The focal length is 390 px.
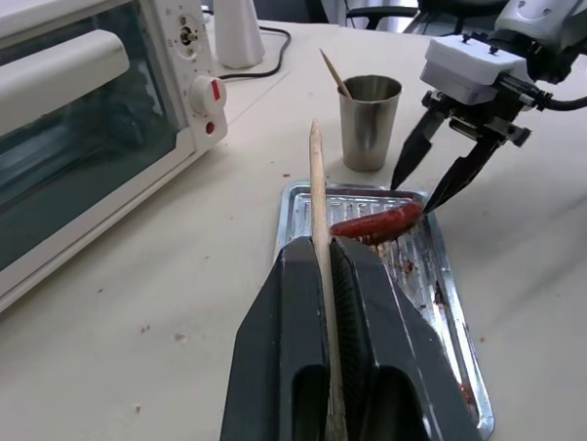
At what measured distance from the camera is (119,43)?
264mm

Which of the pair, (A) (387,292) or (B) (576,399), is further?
(B) (576,399)

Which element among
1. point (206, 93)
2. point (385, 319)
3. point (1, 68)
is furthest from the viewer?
point (206, 93)

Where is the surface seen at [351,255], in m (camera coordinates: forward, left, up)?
(0.083, -0.012, -0.008)

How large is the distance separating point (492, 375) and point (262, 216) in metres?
0.231

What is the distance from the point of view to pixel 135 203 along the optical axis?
355 mm

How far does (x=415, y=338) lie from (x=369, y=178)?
353 millimetres

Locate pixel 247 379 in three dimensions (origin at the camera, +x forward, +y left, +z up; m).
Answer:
(0.060, 0.007, -0.025)

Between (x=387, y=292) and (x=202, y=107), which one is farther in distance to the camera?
(x=202, y=107)

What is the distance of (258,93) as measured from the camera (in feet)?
1.905

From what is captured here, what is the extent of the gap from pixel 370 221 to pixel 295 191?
9.9cm

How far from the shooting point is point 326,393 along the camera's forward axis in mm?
62

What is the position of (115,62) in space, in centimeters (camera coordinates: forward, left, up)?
(26.6, 12.3, 10.9)

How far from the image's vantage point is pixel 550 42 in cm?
25.4

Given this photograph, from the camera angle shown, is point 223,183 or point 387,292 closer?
point 387,292

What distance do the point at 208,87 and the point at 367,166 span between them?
7.00 inches

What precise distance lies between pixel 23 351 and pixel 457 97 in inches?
14.05

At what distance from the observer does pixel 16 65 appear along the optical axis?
0.225m

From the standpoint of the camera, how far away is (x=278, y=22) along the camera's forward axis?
2.716ft

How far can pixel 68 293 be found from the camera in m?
0.316

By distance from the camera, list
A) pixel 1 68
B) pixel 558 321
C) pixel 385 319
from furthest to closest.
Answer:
pixel 558 321 > pixel 1 68 > pixel 385 319

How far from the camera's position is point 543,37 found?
9.99 inches

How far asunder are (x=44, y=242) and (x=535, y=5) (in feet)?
1.273
